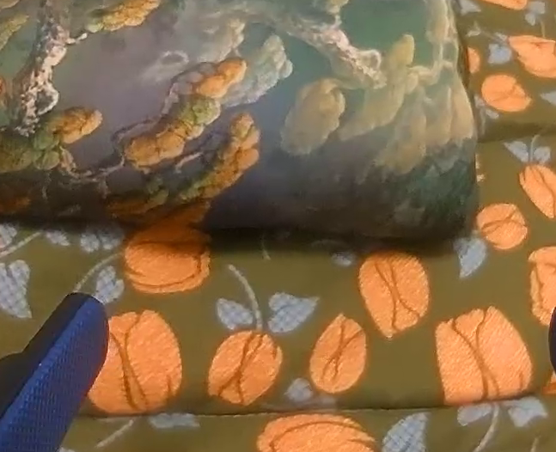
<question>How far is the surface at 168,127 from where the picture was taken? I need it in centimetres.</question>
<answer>roughly 20 cm</answer>
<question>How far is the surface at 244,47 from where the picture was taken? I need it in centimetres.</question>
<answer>roughly 21 cm</answer>
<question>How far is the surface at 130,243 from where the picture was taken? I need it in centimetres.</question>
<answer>roughly 21 cm</answer>
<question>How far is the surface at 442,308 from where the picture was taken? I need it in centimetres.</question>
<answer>roughly 23 cm</answer>
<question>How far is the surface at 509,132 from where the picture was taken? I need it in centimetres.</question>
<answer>roughly 29 cm</answer>
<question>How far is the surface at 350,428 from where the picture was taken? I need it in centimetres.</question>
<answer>roughly 20 cm</answer>
